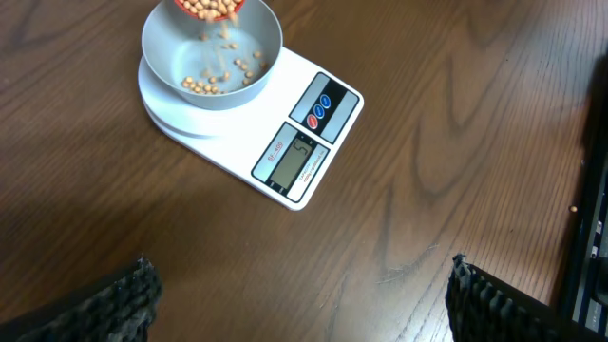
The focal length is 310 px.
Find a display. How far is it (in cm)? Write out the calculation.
Pixel: (292, 161)
Edges: (278, 183), (304, 143)
Size in pixels = √((304 − 278)² + (183 − 143)²) = 48 px
Actual size ≈ 5.0 cm
Depth = focal length × actual size ÷ size in pixels = 310 × 5.0 ÷ 48 = 32.3 cm
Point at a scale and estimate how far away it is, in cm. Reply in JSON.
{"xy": [271, 139], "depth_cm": 31.1}
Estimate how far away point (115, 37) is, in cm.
35.4
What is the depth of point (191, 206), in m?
0.303
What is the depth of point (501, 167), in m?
0.356
